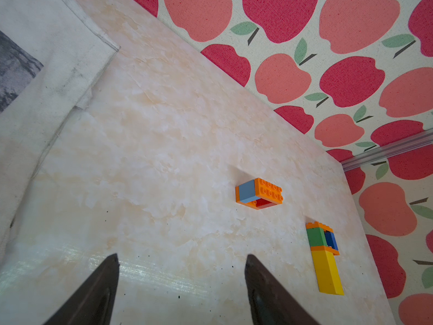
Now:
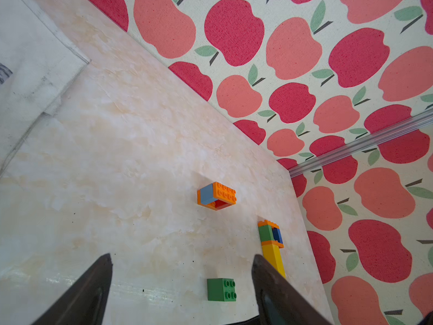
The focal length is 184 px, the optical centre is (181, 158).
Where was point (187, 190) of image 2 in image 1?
[224, 186]
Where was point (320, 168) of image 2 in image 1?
[385, 160]
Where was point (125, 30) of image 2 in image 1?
[155, 15]
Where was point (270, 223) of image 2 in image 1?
[321, 225]
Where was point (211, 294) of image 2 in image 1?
hidden
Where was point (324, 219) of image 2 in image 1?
[390, 222]
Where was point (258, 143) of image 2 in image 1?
[303, 132]
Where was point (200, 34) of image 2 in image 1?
[237, 10]
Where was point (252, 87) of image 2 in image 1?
[299, 66]
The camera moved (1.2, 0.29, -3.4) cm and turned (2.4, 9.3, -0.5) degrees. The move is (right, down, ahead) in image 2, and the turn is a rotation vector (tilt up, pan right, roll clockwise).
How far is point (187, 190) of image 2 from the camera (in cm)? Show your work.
Same point in image 1: (224, 186)
Lens distortion: small
With the camera's turn undone = (224, 186) rotated by (-2.4, -9.3, 0.5) degrees = (193, 193)
Shift in x = 193 - 187 = 6 px, too small to triangulate
Estimated depth ≈ 41.4 cm
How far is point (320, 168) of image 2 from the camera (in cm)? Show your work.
Same point in image 1: (385, 160)
Lens distortion: small
With the camera's turn undone = (385, 160) rotated by (-2.4, -9.3, 0.5) degrees = (328, 168)
Shift in x = 328 - 320 = 8 px, too small to triangulate
Estimated depth ≈ 88.9 cm
